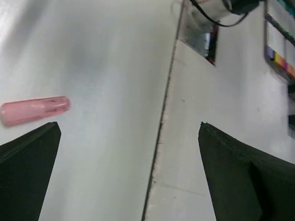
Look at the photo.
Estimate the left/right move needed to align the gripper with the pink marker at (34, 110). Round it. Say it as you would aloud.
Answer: twelve centimetres to the left
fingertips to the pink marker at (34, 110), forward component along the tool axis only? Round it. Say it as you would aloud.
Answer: ten centimetres
